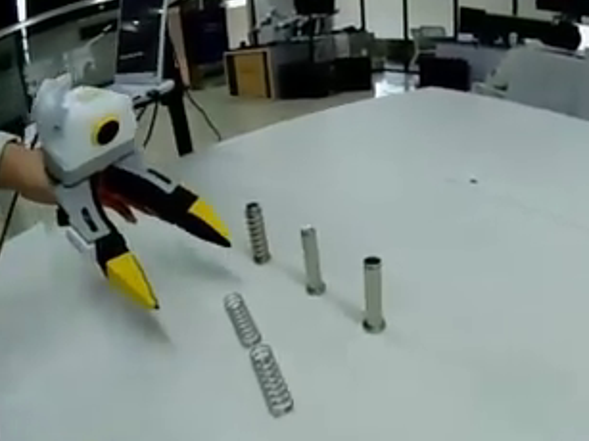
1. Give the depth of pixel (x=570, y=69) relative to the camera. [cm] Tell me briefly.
Looks like 91.9 centimetres.
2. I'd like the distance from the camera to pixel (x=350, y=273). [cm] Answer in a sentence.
I'd say 35.0 centimetres.
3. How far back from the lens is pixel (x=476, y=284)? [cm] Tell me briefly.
Maybe 31.1 centimetres.
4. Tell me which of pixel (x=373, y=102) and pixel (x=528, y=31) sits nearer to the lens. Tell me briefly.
Should be pixel (x=373, y=102).
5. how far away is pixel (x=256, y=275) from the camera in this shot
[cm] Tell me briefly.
36.6 centimetres, roughly.
